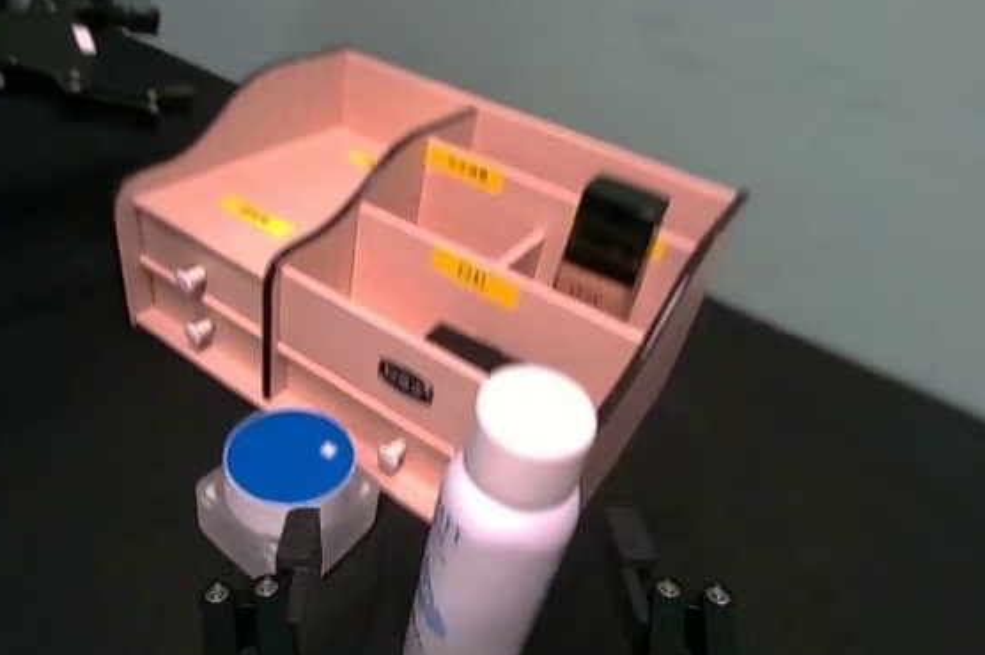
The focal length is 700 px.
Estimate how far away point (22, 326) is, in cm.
40.4
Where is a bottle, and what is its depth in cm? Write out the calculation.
Location: (495, 537)
Edges: (436, 511), (567, 543)
Span in the image = √((567 - 436)² + (543 - 511)²) = 135 px
True span ≈ 4.0 cm
Distance = focal length × true span / span in the image = 700 × 4.0 / 135 = 20.7 cm
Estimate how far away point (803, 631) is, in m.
0.318
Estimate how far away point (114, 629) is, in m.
0.272
